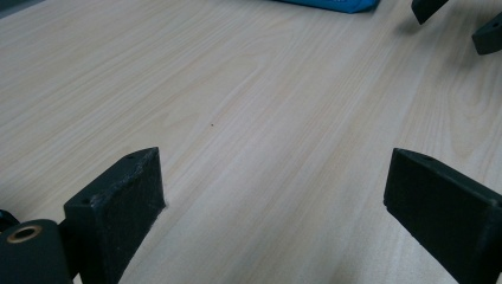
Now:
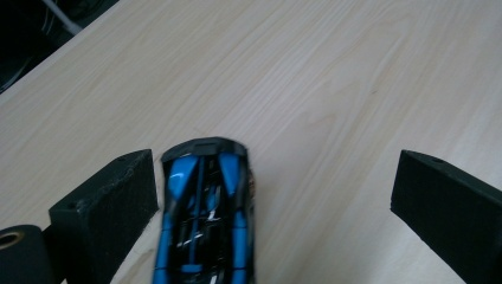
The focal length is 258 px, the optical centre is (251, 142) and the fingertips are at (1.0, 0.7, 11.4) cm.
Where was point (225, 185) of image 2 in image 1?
out of view
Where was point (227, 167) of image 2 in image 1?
out of view
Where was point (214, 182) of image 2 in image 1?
out of view
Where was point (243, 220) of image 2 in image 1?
out of view
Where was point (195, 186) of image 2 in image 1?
out of view
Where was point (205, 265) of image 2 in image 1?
out of view
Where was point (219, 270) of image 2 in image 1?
out of view
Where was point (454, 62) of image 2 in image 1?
[303, 94]
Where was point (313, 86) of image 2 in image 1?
[147, 118]
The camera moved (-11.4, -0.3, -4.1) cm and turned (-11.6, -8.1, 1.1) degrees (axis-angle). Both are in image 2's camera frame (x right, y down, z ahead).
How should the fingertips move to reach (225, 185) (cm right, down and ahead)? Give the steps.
Match in image 1: out of view, so can't triangulate
Estimated depth ≈ 17.1 cm
Right of the camera = (x − centre x) × depth / focal length = (225 − 251) × 17.1 / 258 = -1.7 cm
Down from the camera = (y − centre y) × depth / focal length = (185 − 142) × 17.1 / 258 = 2.9 cm
Offset = (right, down, depth) − fingertips = (-1.7, 2.9, 17.1) − (1.0, 0.7, 11.4) = (-2.7, 2.2, 5.7) cm
Would closing now pinch that exact spot? no
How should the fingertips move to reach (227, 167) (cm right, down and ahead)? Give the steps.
Match in image 1: out of view, so can't triangulate
Estimated depth ≈ 17.5 cm
Right of the camera = (x − centre x) × depth / focal length = (227 − 251) × 17.5 / 258 = -1.6 cm
Down from the camera = (y − centre y) × depth / focal length = (167 − 142) × 17.5 / 258 = 1.7 cm
Offset = (right, down, depth) − fingertips = (-1.6, 1.7, 17.5) − (1.0, 0.7, 11.4) = (-2.6, 1.0, 6.1) cm
Would closing now pinch that exact spot? no
